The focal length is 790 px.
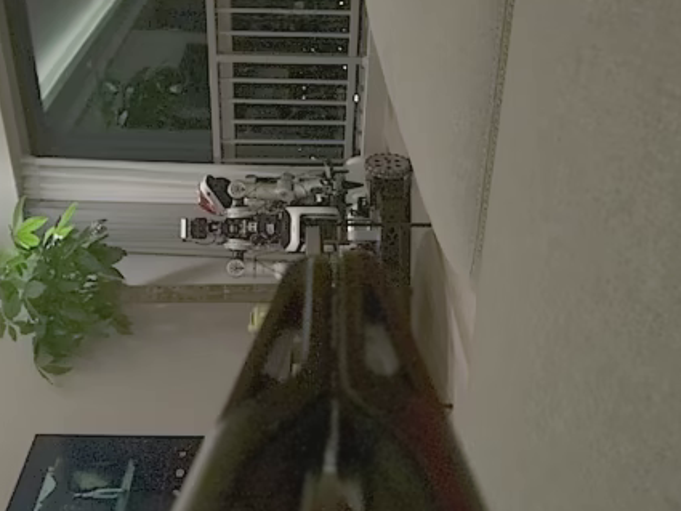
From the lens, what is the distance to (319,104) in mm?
4443

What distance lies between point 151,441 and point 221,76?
2.041 m

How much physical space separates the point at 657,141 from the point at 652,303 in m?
0.051

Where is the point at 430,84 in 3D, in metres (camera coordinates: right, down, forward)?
(0.089, -0.172, 0.783)

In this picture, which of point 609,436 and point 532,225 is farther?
point 532,225

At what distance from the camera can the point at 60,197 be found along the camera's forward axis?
14.816ft

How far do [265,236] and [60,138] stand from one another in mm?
1853

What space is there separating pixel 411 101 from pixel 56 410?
3096 millimetres

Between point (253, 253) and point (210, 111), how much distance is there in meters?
1.390

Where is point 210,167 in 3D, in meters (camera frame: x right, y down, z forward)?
(-0.766, -0.521, 4.598)

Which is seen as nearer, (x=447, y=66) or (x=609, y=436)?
(x=609, y=436)

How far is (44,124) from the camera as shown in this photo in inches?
176.08

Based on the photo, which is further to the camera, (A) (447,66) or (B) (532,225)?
(A) (447,66)

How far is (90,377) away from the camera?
3.712 metres

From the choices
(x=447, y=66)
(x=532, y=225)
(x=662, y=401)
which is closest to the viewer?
(x=662, y=401)

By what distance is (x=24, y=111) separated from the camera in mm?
4381

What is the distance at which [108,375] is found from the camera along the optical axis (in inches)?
147.13

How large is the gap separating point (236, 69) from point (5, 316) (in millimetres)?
1767

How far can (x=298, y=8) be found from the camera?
4.126 meters

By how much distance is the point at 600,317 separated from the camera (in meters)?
0.293

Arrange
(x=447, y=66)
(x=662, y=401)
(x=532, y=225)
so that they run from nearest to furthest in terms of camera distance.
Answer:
(x=662, y=401) < (x=532, y=225) < (x=447, y=66)

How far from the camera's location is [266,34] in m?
4.198

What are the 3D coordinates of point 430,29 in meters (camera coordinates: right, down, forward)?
(0.089, -0.226, 0.777)
